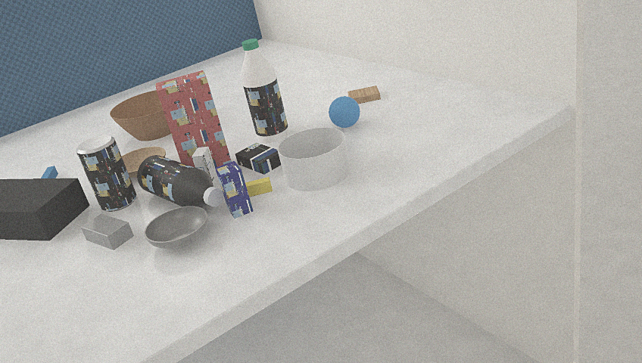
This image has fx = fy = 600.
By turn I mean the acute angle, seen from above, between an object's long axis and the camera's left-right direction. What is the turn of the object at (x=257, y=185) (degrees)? 9 deg
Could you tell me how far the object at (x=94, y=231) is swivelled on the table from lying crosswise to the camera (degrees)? 36 deg
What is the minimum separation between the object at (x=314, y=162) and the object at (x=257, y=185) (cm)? 2.5 centimetres
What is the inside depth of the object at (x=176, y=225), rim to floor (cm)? 2.6 centimetres
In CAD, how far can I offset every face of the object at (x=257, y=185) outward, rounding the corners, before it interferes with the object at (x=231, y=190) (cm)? 1.4 centimetres
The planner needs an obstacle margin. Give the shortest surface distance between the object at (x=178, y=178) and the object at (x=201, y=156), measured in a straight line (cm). 0.5 centimetres
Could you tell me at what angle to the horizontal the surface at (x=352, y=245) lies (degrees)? 90 deg
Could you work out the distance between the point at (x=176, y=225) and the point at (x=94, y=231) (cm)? 12.8 centimetres
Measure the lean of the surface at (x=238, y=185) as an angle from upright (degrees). 0 deg
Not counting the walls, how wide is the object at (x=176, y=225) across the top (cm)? 9.4 centimetres
